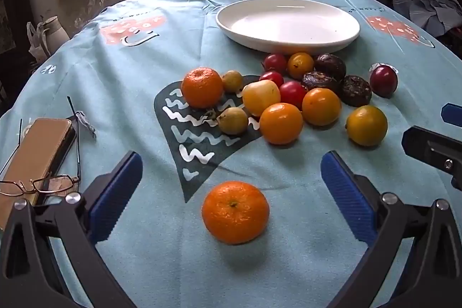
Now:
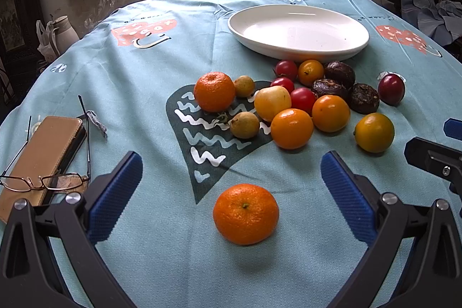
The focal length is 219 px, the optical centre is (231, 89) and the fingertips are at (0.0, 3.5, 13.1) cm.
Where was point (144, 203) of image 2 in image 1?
[133, 203]
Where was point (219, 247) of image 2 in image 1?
[209, 246]
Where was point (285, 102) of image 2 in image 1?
[274, 96]
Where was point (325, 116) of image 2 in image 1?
[315, 109]
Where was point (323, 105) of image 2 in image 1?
[313, 98]
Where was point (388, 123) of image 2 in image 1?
[381, 116]
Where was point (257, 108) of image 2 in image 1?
[246, 103]
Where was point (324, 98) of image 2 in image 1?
[314, 91]
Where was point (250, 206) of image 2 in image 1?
[238, 204]
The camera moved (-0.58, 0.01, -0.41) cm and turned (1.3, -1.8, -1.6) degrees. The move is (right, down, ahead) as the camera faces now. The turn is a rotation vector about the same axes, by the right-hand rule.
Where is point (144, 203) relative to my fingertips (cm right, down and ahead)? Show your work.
Match in image 1: (133, 203)
Lens distortion: too large to triangulate
Depth by eye ≈ 15.3 cm
Right of the camera ≈ -7.1 cm
Down from the camera ≈ 9.4 cm
From the fingertips = (right, down, depth) - fingertips = (-7.1, 9.4, 15.3) - (0.0, 3.5, 13.1) = (-7.1, 5.9, 2.2) cm
If I closed now, would that point be between the fingertips? no
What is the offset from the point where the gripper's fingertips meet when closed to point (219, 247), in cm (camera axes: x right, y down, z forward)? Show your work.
Match in image 1: (209, 246)
Lens distortion: too large to triangulate
Depth by eye ≈ 12.5 cm
Right of the camera ≈ -0.8 cm
Down from the camera ≈ 11.1 cm
From the fingertips = (right, down, depth) - fingertips = (-0.8, 11.1, 12.5) - (0.0, 3.5, 13.1) = (-0.8, 7.6, -0.6) cm
If I closed now, would that point be between the fingertips? no
